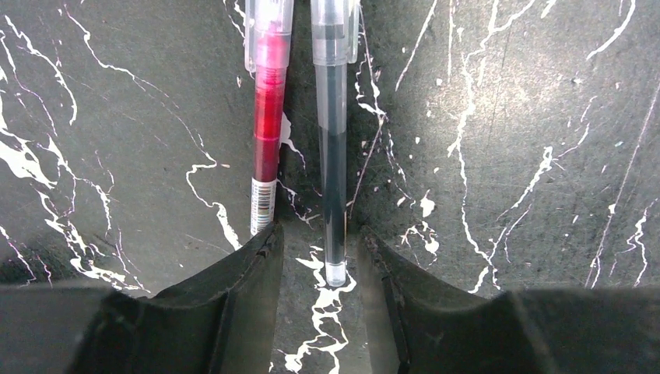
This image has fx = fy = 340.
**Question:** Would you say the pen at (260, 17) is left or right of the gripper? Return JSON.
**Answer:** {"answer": "left"}

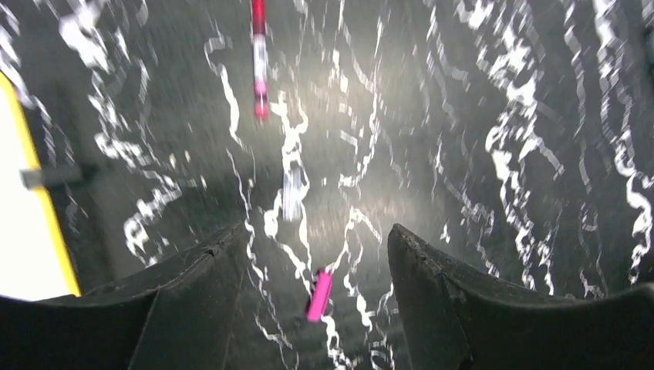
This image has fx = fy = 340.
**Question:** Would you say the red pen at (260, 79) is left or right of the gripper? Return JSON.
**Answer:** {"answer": "left"}

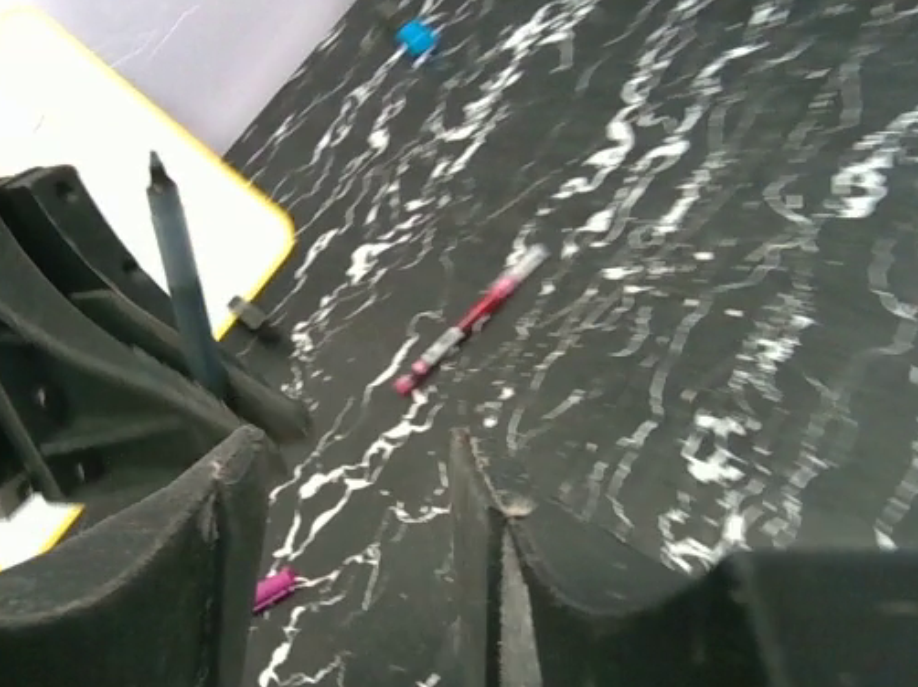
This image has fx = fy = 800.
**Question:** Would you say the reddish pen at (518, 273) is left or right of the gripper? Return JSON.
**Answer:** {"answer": "right"}

